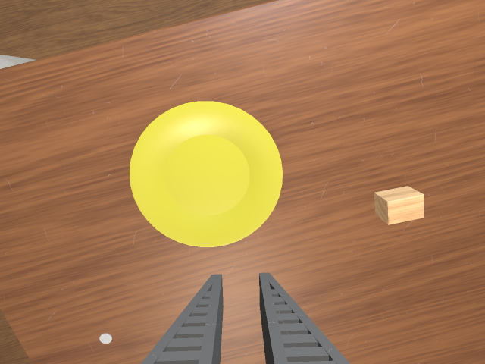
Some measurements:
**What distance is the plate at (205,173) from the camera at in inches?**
16.3

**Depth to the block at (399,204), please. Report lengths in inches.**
16.2

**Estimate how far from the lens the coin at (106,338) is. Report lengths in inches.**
18.9

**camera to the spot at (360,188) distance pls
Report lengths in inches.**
17.4

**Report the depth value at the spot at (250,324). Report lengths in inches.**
19.6

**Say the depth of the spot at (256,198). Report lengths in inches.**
16.7

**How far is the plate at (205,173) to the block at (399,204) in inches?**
10.2

